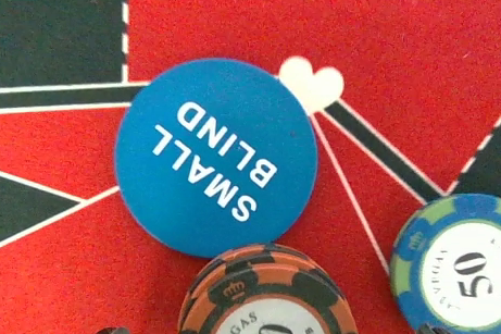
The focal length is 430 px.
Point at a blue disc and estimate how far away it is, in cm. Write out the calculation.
Pixel: (216, 150)
Opposite edges: (117, 180), (313, 130)
Apparent size = sqrt((313 - 117)**2 + (180 - 130)**2) = 202 px
Physical size ~ 4.9 cm
Depth = focal length * physical size / apparent size = 430 * 4.9 / 202 = 10.4 cm
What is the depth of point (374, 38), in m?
0.11
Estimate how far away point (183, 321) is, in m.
0.09
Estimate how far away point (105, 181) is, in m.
0.10
